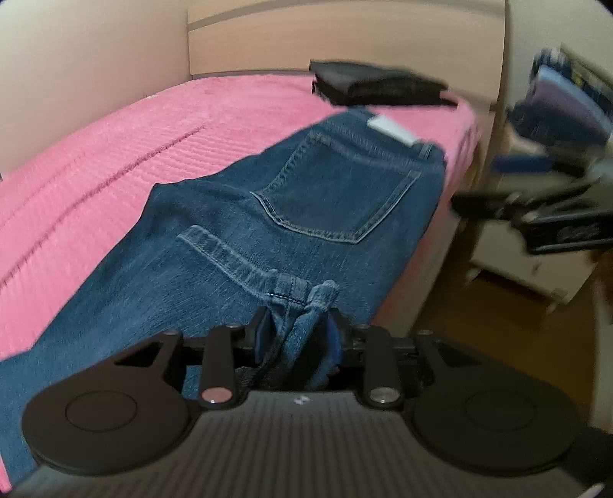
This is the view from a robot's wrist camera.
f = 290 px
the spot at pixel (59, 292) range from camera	8 in
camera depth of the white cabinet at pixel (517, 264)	31 in
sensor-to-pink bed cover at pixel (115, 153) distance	18 in
